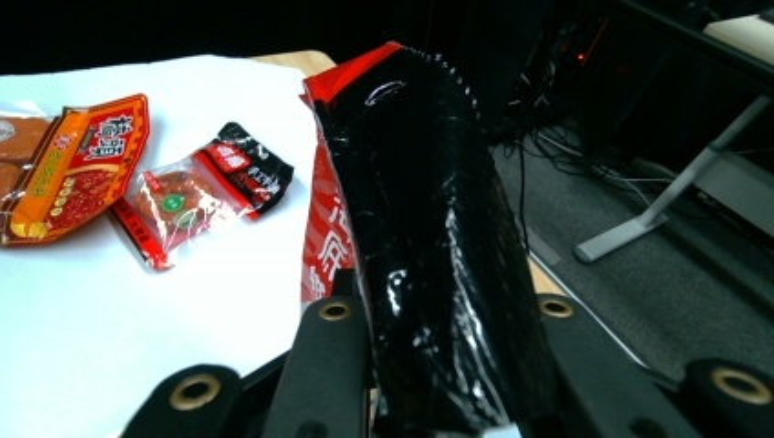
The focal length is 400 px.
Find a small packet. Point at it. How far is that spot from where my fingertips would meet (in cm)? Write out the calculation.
Where the fingertips would meet: pixel (417, 242), depth ≈ 11.2 cm
Small packet: pixel (188, 196), depth ≈ 35.3 cm
Forward = object depth - fingertip depth = 35.3 - 11.2 = 24.1 cm
Right of the fingertips ≈ -18.5 cm
Down from the fingertips ≈ -2.7 cm
Straight-line distance = sqrt(forward^2 + right^2 + down^2) = sqrt(24.1^2 + (-18.5)^2 + (-2.7)^2) = 30.5 cm
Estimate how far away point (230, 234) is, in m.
0.356
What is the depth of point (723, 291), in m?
1.389
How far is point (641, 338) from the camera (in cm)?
119.6
